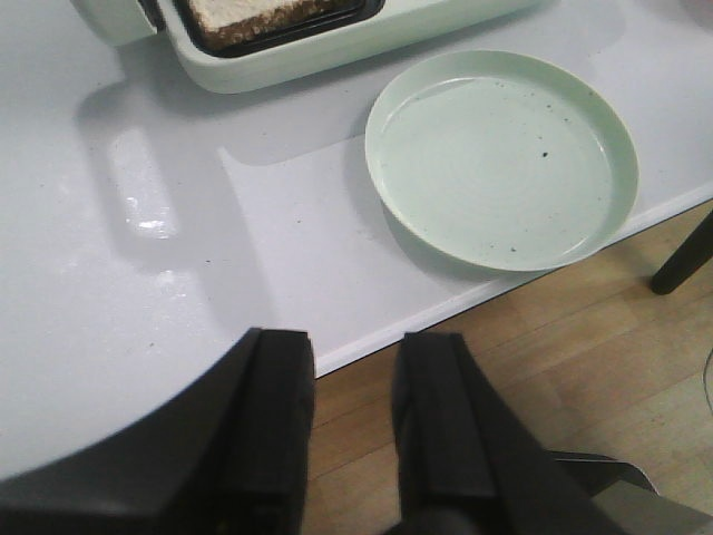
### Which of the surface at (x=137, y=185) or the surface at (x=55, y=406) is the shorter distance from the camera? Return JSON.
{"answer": "surface at (x=55, y=406)"}

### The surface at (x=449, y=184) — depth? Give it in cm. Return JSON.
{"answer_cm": 37.1}

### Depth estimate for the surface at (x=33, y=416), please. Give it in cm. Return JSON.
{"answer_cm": 29.6}

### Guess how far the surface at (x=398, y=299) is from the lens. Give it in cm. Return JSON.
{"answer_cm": 33.5}

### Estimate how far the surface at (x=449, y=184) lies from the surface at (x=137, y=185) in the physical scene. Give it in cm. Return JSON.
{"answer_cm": 20.9}

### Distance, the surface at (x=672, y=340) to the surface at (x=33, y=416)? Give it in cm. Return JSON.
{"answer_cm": 119.0}

